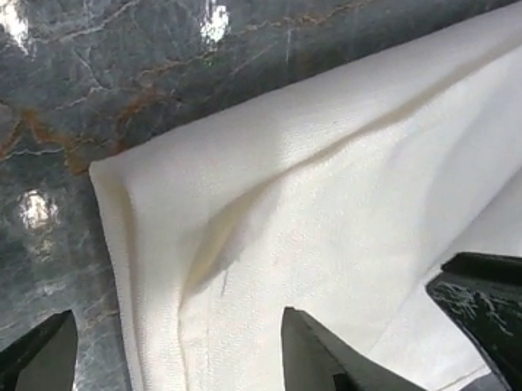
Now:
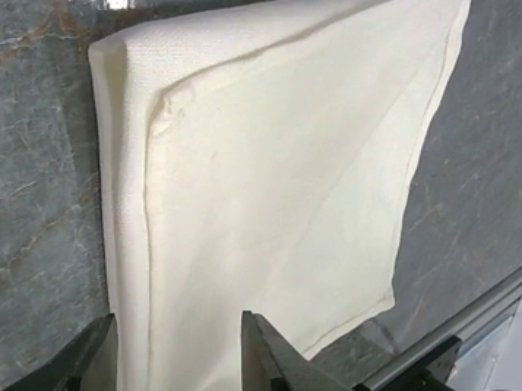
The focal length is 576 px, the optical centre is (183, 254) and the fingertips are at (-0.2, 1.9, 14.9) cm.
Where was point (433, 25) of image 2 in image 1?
out of view
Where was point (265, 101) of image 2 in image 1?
[348, 199]
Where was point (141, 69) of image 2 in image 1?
[156, 213]
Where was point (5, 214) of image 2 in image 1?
out of view
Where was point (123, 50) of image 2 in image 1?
[129, 194]
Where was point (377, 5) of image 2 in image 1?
out of view
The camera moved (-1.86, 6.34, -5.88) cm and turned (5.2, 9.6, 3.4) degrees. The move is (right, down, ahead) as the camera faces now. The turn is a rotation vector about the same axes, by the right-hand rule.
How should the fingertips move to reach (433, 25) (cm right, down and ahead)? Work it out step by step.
Same point in image 1: out of view, so can't triangulate
Depth ≈ 30.7 cm
Right of the camera ≈ 13.5 cm
Down from the camera ≈ -12.3 cm
Offset = (right, down, depth) - fingertips = (13.5, -12.3, 30.7) - (-0.2, 1.9, 14.9) = (13.7, -14.2, 15.8) cm
Would closing now pinch that exact spot? no
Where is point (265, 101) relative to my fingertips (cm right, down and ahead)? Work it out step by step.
Same point in image 1: (348, 199)
Lens distortion: small
Without the rotation = (348, 199) rotated by (-5.2, -9.6, -3.4) degrees = (245, 246)
Disparity in y = 246 - 101 = 145 px
Pixels from centre = 246 - 254 = -8 px
Depth = (focal length · move down - pixels from centre · move ahead) / disparity = (576 · 6.34 - (-8) · (-5.88)) / 145 = (3651.84 - 47.04) / 145 = 3604.8 / 145 = 24.9 cm
Right of the camera = (x - centre x) · depth / focal length = (265 - 183) · 24.9 / 576 = 3.5 cm
Down from the camera = (y - centre y) · depth / focal length = (101 - 254) · 24.9 / 576 = -6.6 cm
Offset = (right, down, depth) - fingertips = (3.5, -6.6, 24.9) - (-0.2, 1.9, 14.9) = (3.7, -8.5, 10.0) cm
Would closing now pinch that exact spot? no
